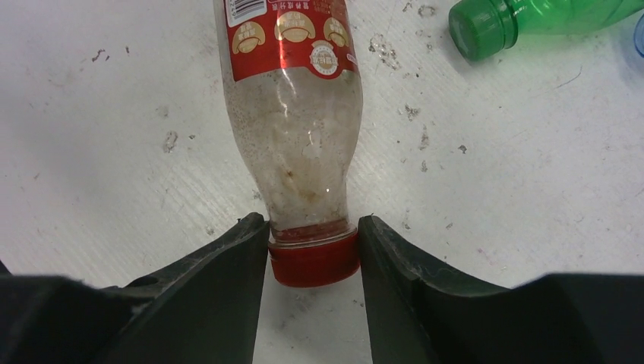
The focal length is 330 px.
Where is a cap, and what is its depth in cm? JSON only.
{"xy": [316, 265], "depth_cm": 12.6}
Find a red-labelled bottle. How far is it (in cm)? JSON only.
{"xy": [287, 53], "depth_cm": 11.9}
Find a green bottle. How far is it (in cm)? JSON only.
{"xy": [488, 22], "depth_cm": 14.9}
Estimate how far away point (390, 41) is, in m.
0.17
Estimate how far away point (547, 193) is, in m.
0.17
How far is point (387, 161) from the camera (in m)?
0.17
